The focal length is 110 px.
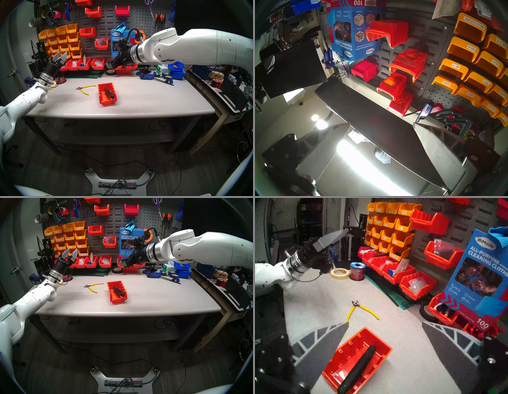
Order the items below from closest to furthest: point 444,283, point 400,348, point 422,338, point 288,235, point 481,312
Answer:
point 481,312 < point 400,348 < point 422,338 < point 444,283 < point 288,235

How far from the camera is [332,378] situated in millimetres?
252

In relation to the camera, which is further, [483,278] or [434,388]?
[434,388]

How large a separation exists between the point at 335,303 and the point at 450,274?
1.784 ft

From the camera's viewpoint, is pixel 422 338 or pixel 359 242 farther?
pixel 359 242

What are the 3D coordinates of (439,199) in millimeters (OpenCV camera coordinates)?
(262, -441, 392)

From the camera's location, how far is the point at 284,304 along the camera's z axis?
41.7cm

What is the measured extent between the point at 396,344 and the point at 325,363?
333 millimetres

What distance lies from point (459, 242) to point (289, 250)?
66.7cm

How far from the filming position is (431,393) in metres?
0.251

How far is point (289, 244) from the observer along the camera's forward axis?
118.33 inches

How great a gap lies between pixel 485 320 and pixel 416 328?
0.253m

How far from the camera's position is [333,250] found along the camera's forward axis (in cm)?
81.4

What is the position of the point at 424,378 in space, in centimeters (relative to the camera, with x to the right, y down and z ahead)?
(12.8, 24.7, 28.8)

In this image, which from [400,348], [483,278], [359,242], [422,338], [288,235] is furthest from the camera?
[288,235]

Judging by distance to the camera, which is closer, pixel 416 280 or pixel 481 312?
pixel 481 312

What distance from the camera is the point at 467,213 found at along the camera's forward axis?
1.080ft

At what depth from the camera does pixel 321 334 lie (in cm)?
8.1

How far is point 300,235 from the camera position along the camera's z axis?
3089 millimetres

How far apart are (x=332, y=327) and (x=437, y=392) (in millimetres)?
360

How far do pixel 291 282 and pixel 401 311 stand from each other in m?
0.474

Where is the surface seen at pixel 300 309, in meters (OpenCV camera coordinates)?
(-0.331, 0.057, 0.412)

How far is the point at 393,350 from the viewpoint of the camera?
351 mm
